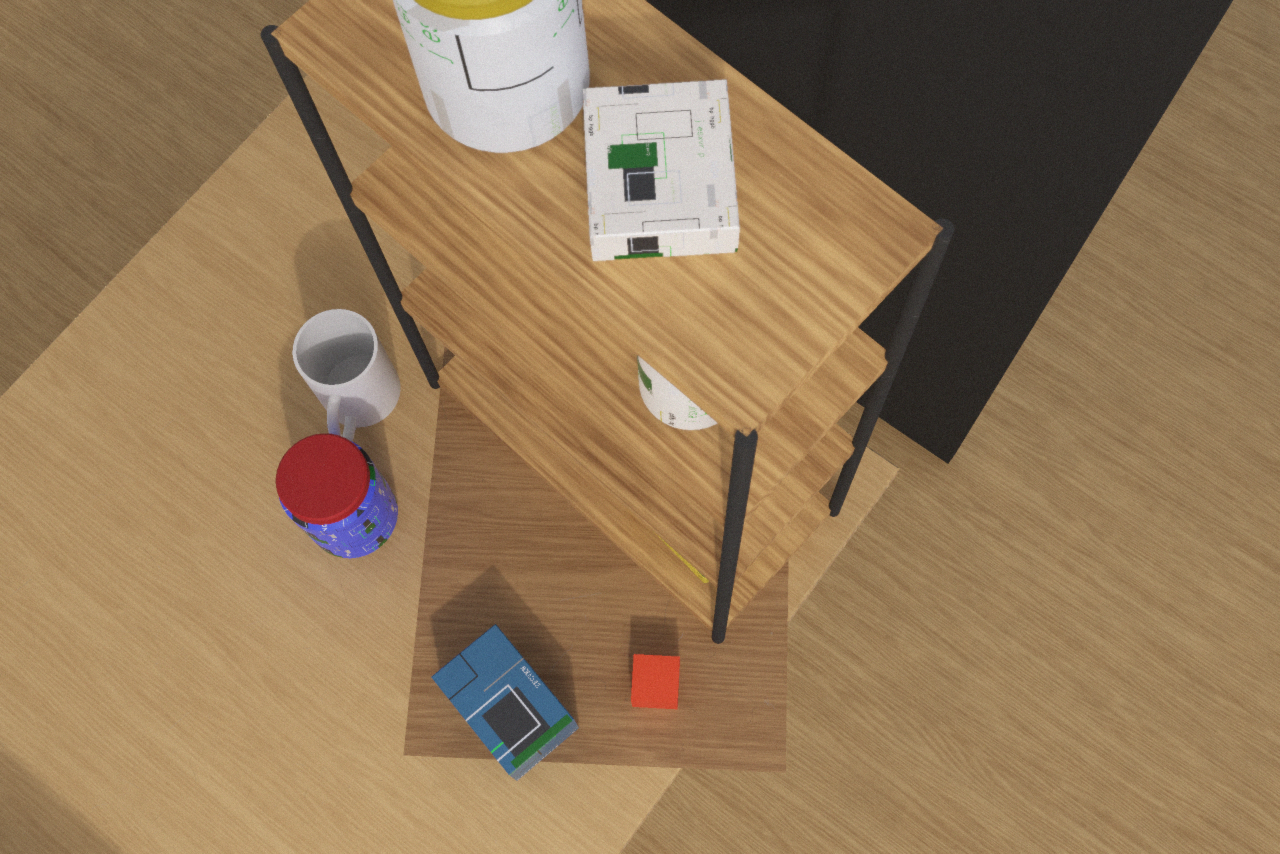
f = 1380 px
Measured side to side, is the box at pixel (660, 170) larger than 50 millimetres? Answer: yes
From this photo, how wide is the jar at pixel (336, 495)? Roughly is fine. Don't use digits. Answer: seventy-nine millimetres
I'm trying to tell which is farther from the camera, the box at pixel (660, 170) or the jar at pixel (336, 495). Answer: the jar
